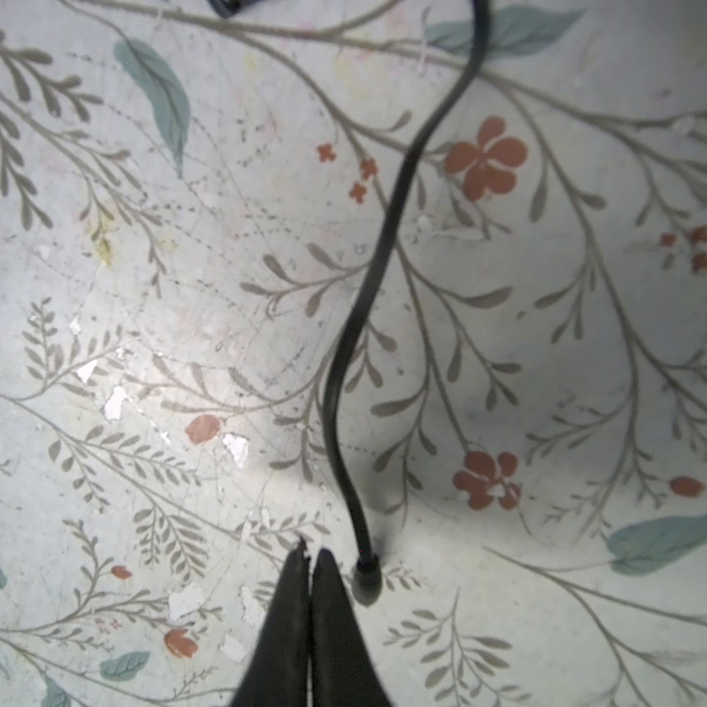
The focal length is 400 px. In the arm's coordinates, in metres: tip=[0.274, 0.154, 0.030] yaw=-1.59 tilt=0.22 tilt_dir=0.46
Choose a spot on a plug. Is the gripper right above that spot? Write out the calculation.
Plug: pixel (364, 585)
Going straight down, the gripper lands at: (315, 507)
Gap right in the picture ~ 0.015 m
Gap up in the picture ~ -0.024 m
Picture right, in the arm's axes = (cos(yaw), sin(yaw)) = (cos(-1.59), sin(-1.59)) = (-0.019, -1.000)
Picture up, in the arm's axes = (-sin(yaw), cos(yaw)) = (1.000, -0.019)
Move = gap right * picture right + gap up * picture up = 0.015 * (-0.019, -1.000) + (-0.024) * (1.000, -0.019) = (-0.024, -0.015) m
Goal = tip + move = (0.274, 0.154) + (-0.024, -0.015) = (0.250, 0.139) m
Distance to move = sqrt((-0.024)**2 + (-0.015)**2) = 0.028 m
Lined up (within 0.02 m)? 0.028 >= 0.02, so no
